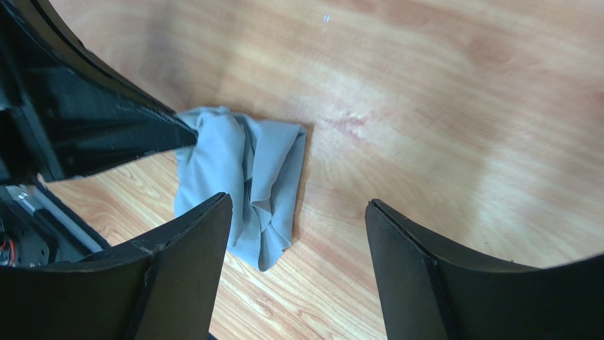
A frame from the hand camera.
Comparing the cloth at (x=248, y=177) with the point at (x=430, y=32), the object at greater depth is the cloth at (x=248, y=177).
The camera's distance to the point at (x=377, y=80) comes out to 6.4 in.
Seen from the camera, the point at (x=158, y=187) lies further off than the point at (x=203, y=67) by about 1.5 in.
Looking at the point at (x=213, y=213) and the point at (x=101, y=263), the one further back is the point at (x=213, y=213).
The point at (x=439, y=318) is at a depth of 2.8 in.
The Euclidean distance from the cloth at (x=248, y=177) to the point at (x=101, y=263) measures 5.1 in.
